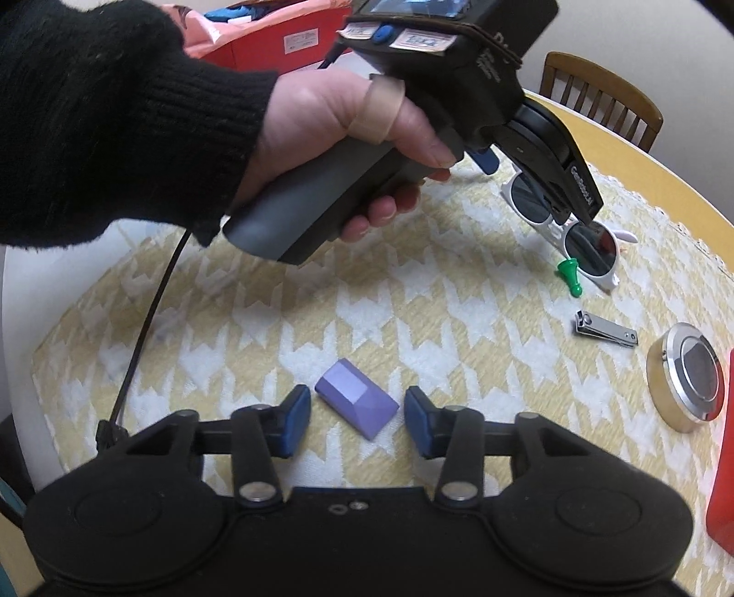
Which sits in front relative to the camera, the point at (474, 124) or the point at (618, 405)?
The point at (474, 124).
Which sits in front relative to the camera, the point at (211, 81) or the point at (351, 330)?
The point at (211, 81).
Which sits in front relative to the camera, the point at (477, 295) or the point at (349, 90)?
The point at (349, 90).
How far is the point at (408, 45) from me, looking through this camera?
Approximately 0.09 meters.
